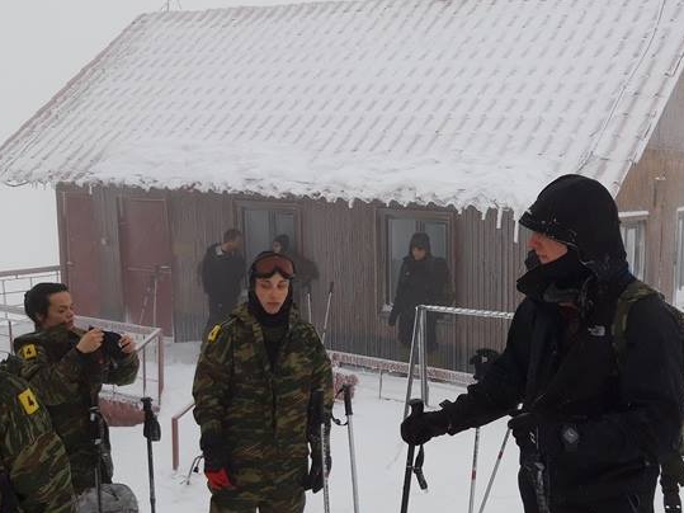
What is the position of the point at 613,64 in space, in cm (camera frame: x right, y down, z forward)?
(352, -250, 1105)

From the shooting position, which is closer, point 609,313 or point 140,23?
point 609,313

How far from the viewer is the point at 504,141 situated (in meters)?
10.5

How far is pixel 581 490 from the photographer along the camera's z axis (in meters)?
3.07

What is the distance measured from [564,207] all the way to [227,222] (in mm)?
10602

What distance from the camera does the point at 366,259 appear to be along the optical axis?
39.8 ft

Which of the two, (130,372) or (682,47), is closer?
(130,372)

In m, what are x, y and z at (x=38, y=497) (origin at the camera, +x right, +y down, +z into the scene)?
(-1.15, 0.93, 3.50)

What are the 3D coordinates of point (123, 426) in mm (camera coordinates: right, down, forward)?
(-2338, 1840, 9784)

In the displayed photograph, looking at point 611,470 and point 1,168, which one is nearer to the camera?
point 611,470

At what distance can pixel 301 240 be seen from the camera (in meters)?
12.7

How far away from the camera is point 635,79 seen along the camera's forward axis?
10430mm

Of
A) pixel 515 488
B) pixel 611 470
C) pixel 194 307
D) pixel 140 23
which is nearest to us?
pixel 611 470

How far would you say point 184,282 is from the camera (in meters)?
14.1

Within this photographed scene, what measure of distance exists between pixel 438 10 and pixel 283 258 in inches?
420

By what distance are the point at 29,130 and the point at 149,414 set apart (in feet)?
37.4

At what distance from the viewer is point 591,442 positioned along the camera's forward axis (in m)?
2.92

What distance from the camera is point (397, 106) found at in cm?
1213

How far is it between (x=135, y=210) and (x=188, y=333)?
218 cm

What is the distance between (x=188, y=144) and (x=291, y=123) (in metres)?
1.53

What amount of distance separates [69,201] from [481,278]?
25.6ft

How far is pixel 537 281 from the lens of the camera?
10.6 feet

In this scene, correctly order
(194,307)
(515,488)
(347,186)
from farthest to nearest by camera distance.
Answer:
(194,307), (347,186), (515,488)
